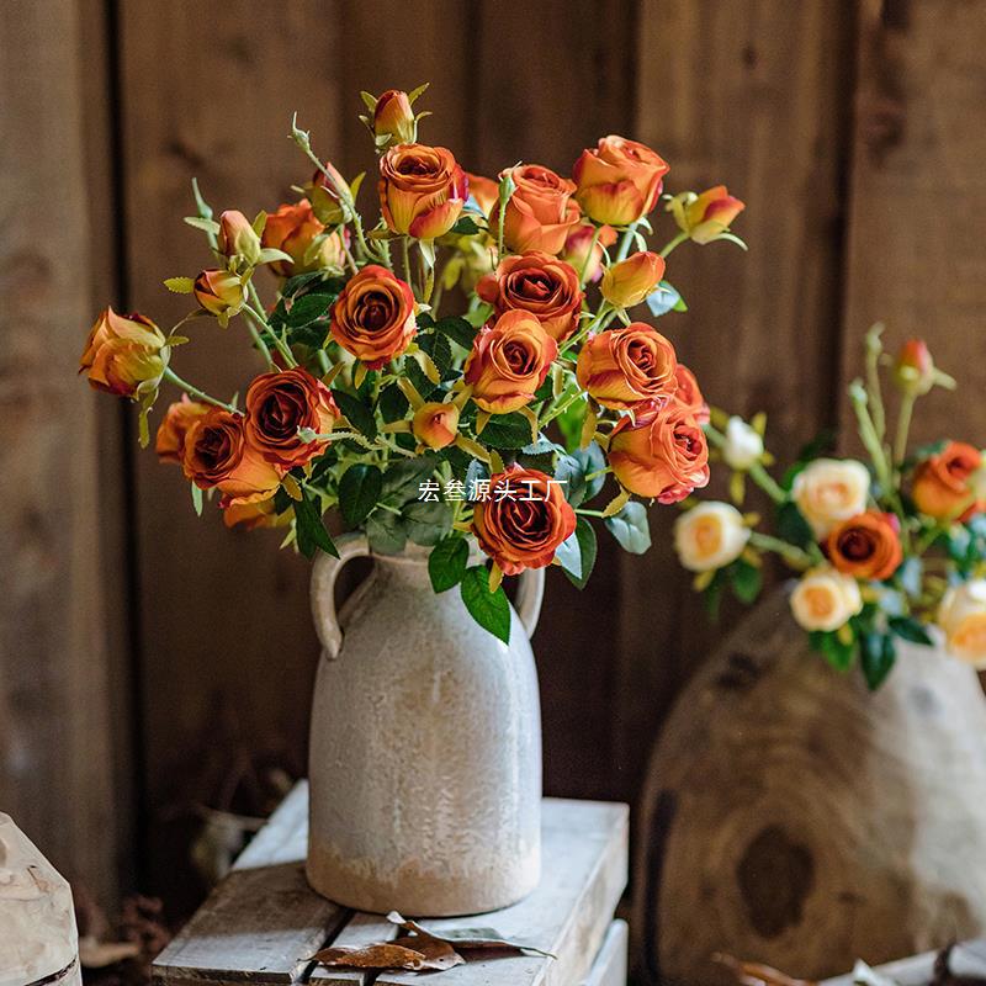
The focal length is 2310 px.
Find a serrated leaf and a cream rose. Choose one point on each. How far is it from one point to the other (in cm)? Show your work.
Serrated leaf: pixel (486, 603), depth ≈ 150.9 cm
Cream rose: pixel (831, 492), depth ≈ 190.6 cm
Offset in the image plane ≈ 29.3 cm
Depth offset = 190.6 − 150.9 = 39.7 cm
Straight-line distance = √(offset in the image plane² + depth offset²) = √(29.3² + 39.7²) = 49.3 cm
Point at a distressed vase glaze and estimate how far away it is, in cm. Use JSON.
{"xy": [422, 746], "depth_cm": 156.9}
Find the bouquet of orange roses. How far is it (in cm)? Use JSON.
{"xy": [436, 358], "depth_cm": 149.6}
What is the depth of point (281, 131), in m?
2.139
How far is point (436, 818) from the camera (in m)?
1.578
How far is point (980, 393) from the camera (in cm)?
209.7
